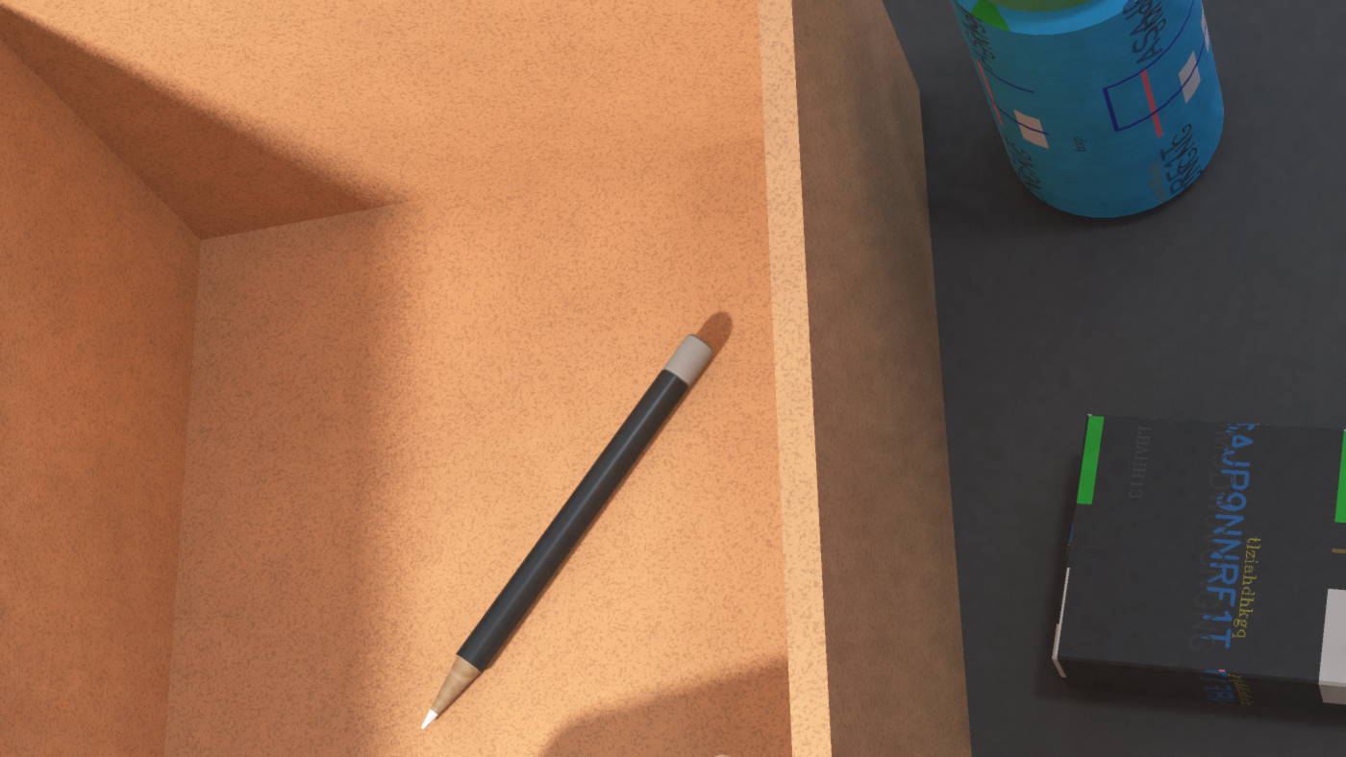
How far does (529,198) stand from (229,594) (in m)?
0.161

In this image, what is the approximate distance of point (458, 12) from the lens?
732 millimetres

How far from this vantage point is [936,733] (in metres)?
0.647

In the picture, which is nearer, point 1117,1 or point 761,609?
point 1117,1

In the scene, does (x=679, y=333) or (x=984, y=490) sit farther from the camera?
(x=679, y=333)

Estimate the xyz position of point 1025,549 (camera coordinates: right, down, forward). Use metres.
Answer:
(0.102, 0.049, 0.714)

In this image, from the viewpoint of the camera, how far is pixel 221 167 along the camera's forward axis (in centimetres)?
80.8

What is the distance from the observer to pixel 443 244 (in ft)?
2.684

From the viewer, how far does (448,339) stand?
80.2cm

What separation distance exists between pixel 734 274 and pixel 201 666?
20.8 centimetres

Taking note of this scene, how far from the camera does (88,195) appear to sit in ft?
2.550

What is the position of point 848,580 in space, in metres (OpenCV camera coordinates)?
(0.040, 0.046, 0.569)

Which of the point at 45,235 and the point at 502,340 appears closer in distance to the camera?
the point at 45,235

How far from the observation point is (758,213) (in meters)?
0.786

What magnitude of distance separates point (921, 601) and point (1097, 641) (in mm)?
52

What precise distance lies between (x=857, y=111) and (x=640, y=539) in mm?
155

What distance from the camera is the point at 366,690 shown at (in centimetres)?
75.6

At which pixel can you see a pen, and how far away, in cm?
[573,520], 74.9 cm
